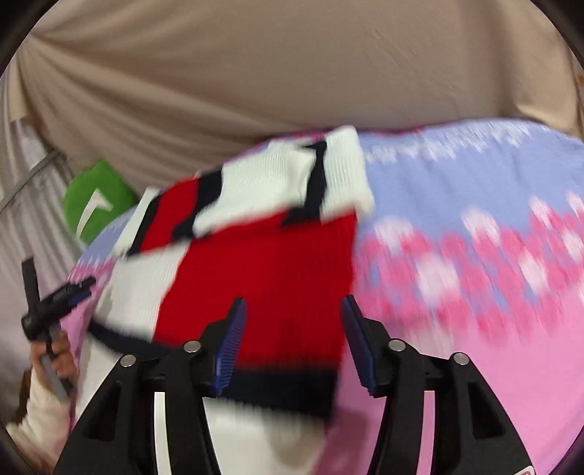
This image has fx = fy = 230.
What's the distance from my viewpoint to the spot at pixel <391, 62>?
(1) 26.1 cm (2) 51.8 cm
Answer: (1)
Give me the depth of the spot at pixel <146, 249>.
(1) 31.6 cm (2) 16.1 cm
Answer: (1)
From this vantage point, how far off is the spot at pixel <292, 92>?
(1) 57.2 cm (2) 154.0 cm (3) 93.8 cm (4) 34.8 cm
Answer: (4)
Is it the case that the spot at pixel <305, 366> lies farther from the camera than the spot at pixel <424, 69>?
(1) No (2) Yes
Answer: (1)
